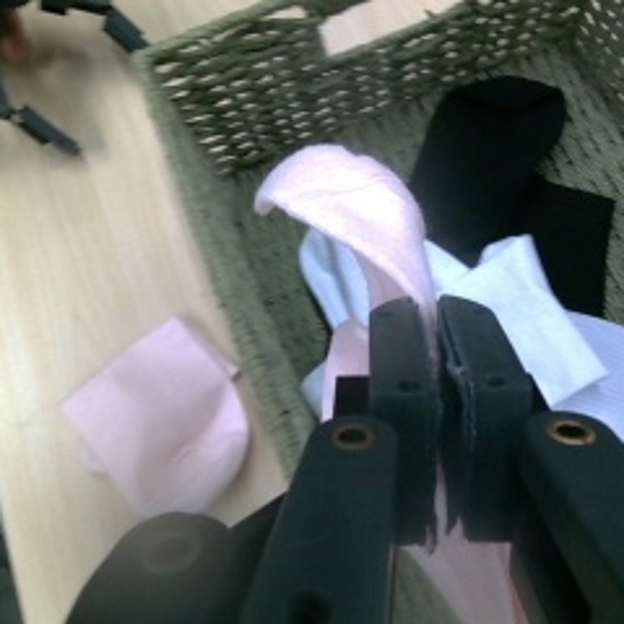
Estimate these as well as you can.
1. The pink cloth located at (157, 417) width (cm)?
About 9.5 centimetres.
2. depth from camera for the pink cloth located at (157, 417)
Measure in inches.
About 12.3 inches.
